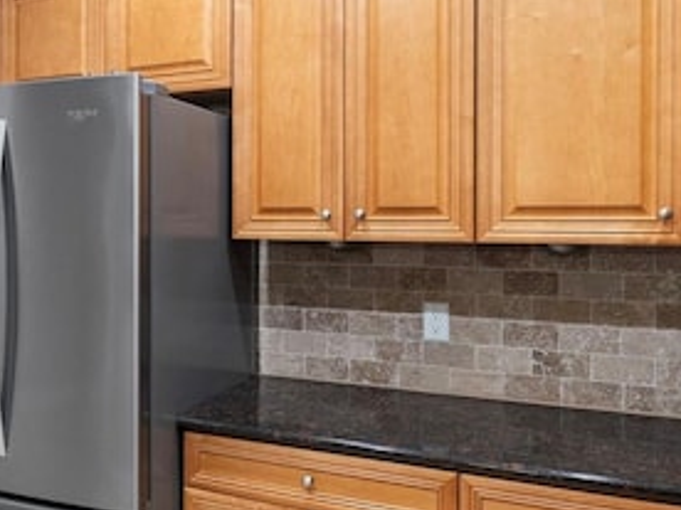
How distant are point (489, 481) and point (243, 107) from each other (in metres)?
1.27

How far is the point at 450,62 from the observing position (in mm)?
2203

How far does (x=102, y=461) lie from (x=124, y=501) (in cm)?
12

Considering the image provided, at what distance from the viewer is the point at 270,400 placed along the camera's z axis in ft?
7.65

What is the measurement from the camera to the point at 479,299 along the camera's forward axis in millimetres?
2539

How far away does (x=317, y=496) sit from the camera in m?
1.95

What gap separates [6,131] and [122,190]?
390 millimetres

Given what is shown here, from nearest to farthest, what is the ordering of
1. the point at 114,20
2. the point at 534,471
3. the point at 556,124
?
the point at 534,471 < the point at 556,124 < the point at 114,20

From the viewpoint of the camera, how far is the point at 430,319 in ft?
8.43

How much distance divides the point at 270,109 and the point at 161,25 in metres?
0.49

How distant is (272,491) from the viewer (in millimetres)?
1976

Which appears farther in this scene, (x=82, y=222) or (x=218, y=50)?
(x=218, y=50)

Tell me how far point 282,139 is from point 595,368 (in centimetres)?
113

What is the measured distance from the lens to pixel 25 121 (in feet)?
6.38

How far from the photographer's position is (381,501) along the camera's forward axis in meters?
1.90

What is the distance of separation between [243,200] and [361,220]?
1.22 ft

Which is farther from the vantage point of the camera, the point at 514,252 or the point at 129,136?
the point at 514,252

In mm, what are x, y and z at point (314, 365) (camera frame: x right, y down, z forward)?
(-100, 384, 2668)

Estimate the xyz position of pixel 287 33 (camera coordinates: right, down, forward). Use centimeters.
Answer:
(-17, -66, 233)

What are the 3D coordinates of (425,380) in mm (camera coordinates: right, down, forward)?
(256, 408, 2571)

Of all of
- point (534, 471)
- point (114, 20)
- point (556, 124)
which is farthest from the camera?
point (114, 20)

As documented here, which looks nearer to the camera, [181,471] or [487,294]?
[181,471]

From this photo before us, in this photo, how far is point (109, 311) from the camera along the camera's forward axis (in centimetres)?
189
